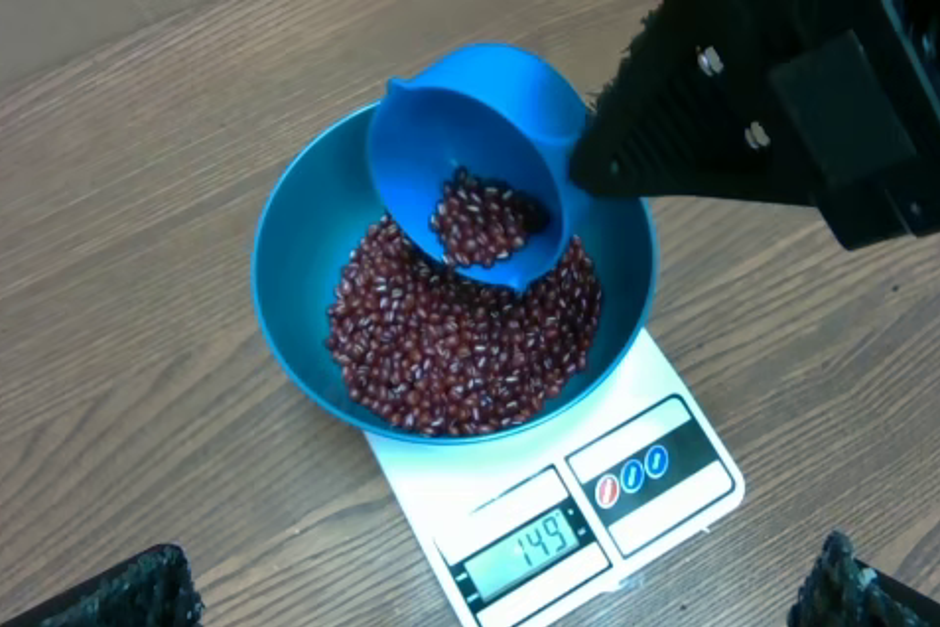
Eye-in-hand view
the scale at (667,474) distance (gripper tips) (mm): 233
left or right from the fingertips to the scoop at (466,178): left
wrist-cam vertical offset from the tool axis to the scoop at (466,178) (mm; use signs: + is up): 21
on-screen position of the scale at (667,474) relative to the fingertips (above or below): above
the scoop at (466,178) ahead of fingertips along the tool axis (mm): 202
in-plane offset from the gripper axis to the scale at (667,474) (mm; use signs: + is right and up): (78, -118)
